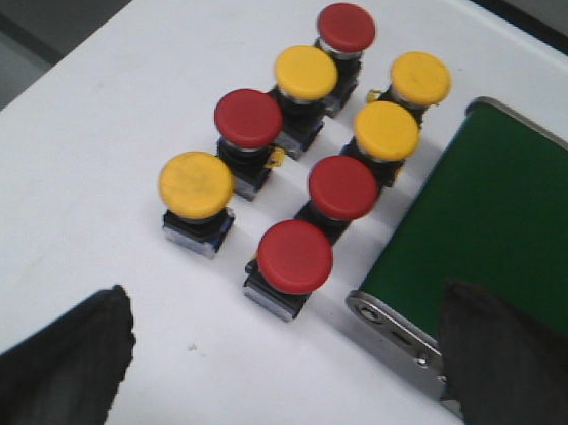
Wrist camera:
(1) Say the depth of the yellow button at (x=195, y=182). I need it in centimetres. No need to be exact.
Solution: 26
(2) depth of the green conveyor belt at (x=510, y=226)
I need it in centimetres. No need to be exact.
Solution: 28
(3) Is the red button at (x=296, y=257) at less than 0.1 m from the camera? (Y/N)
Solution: N
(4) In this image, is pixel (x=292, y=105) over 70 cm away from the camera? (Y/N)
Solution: N
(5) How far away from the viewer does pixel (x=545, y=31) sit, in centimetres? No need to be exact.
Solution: 44
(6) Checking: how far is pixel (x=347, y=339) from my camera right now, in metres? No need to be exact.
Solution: 0.31
